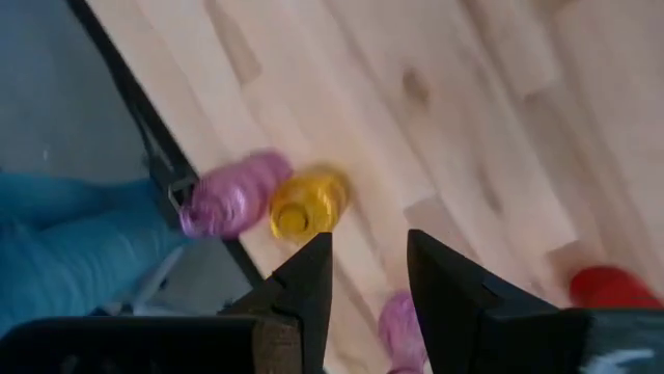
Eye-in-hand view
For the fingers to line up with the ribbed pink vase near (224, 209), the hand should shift ten centimetres to the left.
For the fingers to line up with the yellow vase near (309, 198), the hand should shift four centimetres to the left.
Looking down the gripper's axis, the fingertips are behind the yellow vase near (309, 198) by sixteen centimetres.
